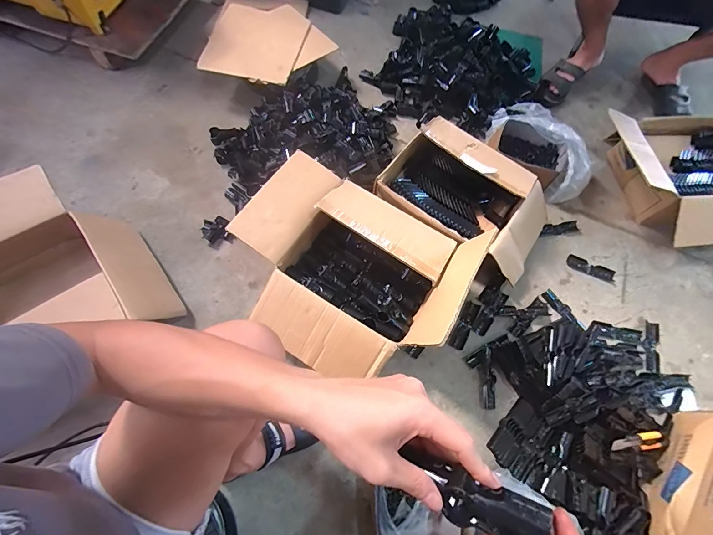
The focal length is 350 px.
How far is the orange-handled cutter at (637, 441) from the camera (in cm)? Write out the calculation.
Opposite edges: (611, 446), (663, 439)
Actual size across the line of sight ~ 10.9 cm
Size in the image = sqrt((663 - 611)**2 + (446 - 439)**2) = 52 px
Distance = focal length * actual size / size in the image = 350 * 10.9 / 52 = 73.4 cm
